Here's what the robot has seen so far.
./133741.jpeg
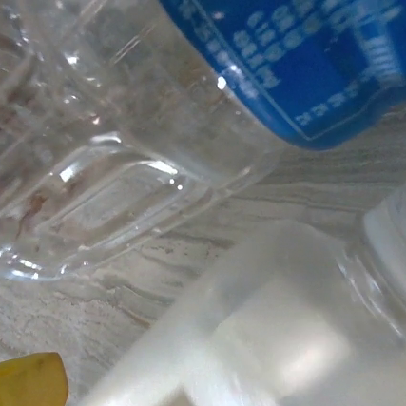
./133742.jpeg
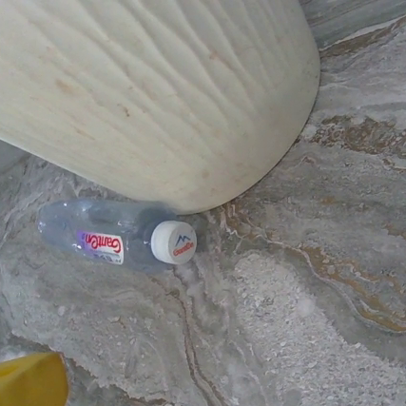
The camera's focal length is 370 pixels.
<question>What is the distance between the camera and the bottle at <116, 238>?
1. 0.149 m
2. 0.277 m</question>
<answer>2. 0.277 m</answer>
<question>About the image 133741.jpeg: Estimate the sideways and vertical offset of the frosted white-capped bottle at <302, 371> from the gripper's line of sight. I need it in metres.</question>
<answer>right 0.016 m; down 0.014 m</answer>
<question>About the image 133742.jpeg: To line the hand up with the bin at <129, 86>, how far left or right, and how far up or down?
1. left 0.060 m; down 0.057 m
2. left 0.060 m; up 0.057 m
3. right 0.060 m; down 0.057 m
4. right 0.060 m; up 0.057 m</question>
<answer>2. left 0.060 m; up 0.057 m</answer>
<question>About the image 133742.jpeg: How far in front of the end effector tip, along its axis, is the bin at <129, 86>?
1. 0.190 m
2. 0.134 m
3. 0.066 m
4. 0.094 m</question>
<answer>2. 0.134 m</answer>
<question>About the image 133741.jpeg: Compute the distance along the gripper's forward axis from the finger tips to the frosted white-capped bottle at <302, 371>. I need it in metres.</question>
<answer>0.012 m</answer>
